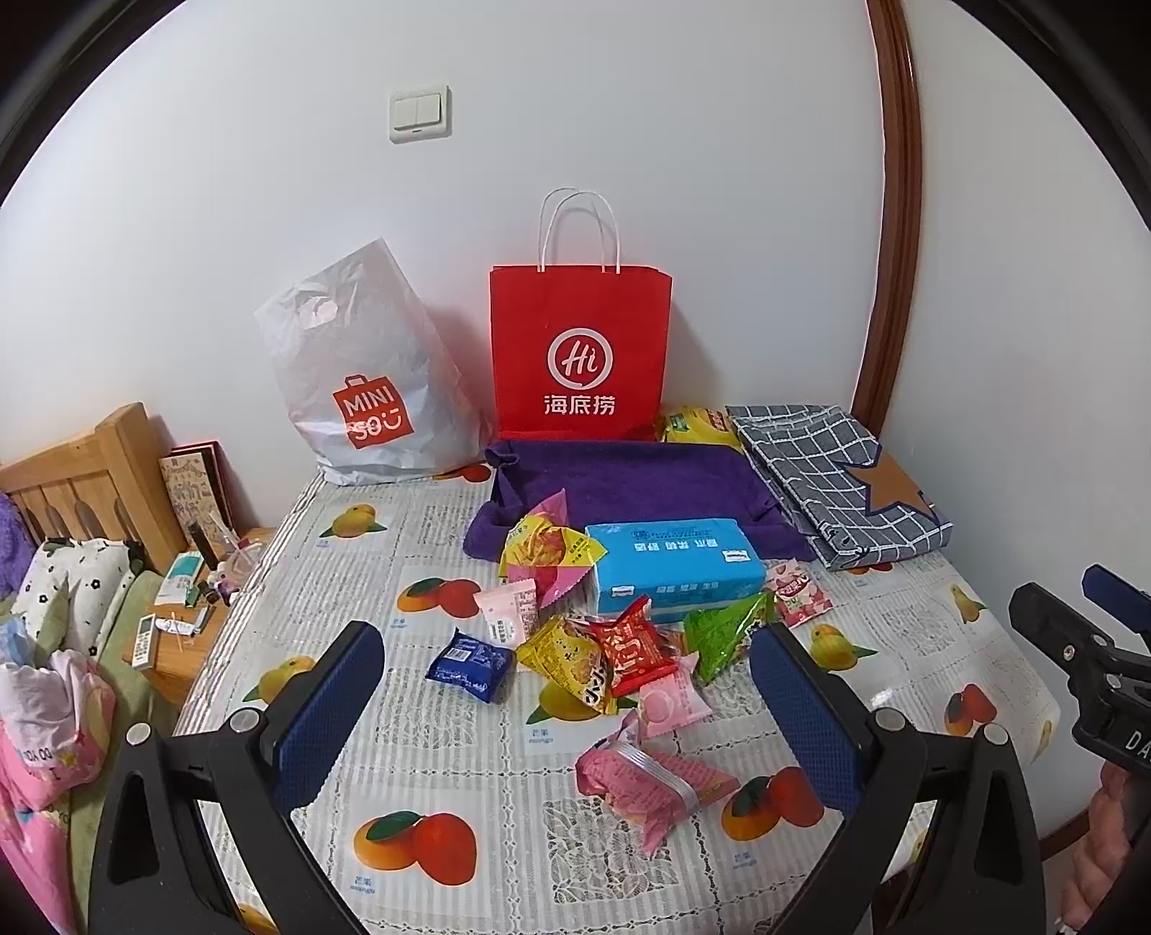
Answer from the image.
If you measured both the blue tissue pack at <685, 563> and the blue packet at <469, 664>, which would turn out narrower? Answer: the blue packet
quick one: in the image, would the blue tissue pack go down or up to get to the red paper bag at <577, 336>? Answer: up
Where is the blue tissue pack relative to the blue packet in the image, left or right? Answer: right
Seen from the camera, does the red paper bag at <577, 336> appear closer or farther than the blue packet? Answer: farther
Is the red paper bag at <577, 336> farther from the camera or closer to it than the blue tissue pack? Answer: farther
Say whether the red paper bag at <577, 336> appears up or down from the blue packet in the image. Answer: up
